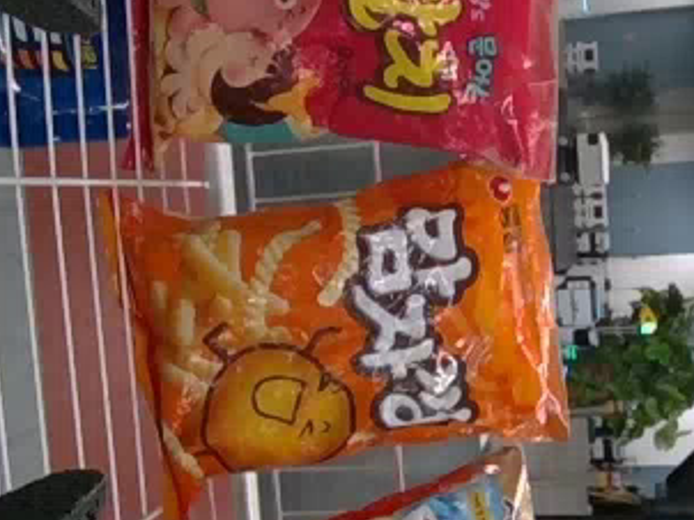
Q1. What's the range from the camera to point 196,291?
A1. Approximately 44.8 cm.

Q2. I want to know how far point 371,360 is from the camera.
A2. I'd say 46.1 cm.

Q3. Can you tell how far point 247,353 is from the camera?
A3. Close to 45.7 cm.

Q4. How far are point 196,291 and point 221,63 from each other?
A4. It's about 11.1 cm.

Q5. distance point 371,360 and point 364,35
A5. Approximately 16.1 cm.

Q6. What's the camera depth reading for point 221,63?
A6. Approximately 45.0 cm.

Q7. the depth at point 191,118?
A7. That's 46.0 cm.

Q8. If I'm looking through this camera, how far away is point 364,35?
A8. It's roughly 44.4 cm from the lens.

